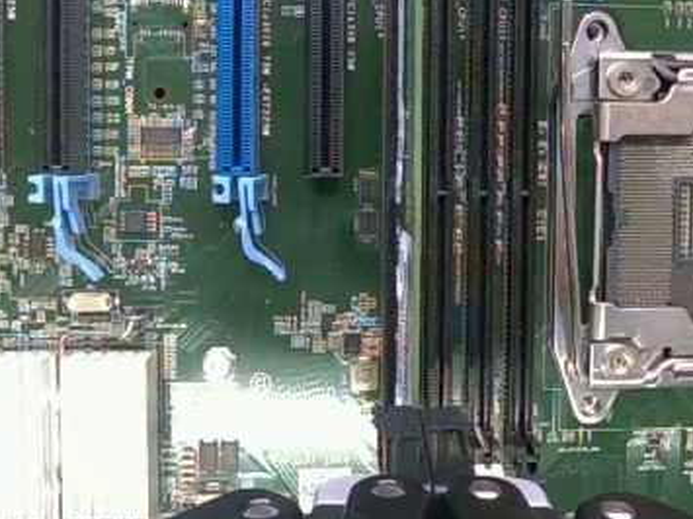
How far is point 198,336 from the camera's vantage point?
192 millimetres

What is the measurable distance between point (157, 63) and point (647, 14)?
12.2cm

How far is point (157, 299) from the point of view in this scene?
0.191 metres

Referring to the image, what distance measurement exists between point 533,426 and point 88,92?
0.449 feet

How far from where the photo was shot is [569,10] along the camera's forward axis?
0.182m

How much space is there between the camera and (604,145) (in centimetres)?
18.4

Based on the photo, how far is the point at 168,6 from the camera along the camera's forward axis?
18.2 centimetres

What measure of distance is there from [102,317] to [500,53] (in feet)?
0.381

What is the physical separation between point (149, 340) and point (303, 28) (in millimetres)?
85

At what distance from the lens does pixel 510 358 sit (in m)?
0.192

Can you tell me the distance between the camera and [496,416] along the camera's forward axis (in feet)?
0.637

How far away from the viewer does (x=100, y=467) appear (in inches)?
7.35

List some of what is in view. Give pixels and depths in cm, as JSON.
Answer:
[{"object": "ram", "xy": [416, 106], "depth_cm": 17.8}]

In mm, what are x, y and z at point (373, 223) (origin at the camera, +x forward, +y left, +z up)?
(189, -7, 9)

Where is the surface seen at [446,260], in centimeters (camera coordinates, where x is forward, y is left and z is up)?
(18.9, -2.5, 0.0)
